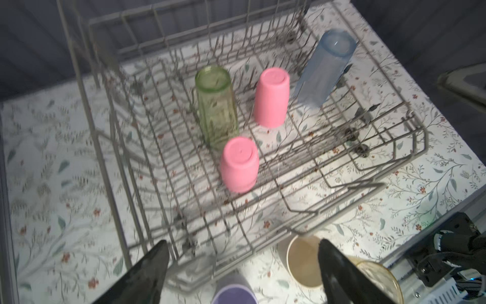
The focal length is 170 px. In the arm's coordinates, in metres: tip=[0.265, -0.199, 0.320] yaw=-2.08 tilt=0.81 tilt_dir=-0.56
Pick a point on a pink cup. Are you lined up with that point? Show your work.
Pink cup: pixel (272, 94)
Spot straight below the gripper: (233, 226)
Offset right in the image ≈ 0.072 m
Offset up in the image ≈ 0.228 m
Image right, in the arm's axes = (cos(yaw), sin(yaw)) = (cos(-2.08), sin(-2.08)) = (-0.487, -0.873)
Image up, in the arm's axes = (-sin(yaw), cos(yaw)) = (0.873, -0.487)
Move = offset right · image right + offset up · image up = 0.072 · (-0.487, -0.873) + 0.228 · (0.873, -0.487) = (0.164, -0.174) m
Goal = tip + move = (0.265, -0.199) + (0.164, -0.174) = (0.429, -0.373) m
Distance to move = √(0.164² + (-0.174)²) = 0.239 m
Lined up (within 0.02 m)? 0.239 ≥ 0.02, so no
